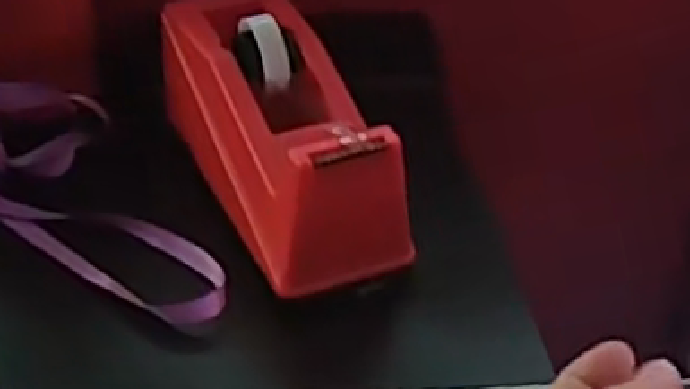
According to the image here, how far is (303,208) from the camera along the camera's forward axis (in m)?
0.425

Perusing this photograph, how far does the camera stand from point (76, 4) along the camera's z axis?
1.774 ft

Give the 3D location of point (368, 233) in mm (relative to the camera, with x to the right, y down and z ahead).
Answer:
(9, 15, 445)

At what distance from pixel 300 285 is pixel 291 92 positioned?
3.42 inches

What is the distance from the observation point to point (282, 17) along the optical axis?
0.512 metres

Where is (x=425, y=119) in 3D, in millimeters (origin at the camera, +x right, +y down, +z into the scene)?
(45, -42, 626)

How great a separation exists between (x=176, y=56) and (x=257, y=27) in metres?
0.049

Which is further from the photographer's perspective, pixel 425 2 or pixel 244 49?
pixel 425 2

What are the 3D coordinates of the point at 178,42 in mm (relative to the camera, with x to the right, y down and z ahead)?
(-76, -69, 506)

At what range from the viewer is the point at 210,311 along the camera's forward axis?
44.6 cm

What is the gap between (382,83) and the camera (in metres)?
0.623

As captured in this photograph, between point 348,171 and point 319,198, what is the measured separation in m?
0.015

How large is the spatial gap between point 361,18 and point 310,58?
0.461 ft

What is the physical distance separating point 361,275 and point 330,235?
28 millimetres

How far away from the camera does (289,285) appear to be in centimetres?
44.4

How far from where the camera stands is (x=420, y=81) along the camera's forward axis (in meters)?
0.624

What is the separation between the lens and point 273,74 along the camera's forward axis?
48.0 cm

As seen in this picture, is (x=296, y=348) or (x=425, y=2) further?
(x=425, y=2)

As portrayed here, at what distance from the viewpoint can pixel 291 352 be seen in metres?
0.486

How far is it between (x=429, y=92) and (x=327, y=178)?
21.4 centimetres
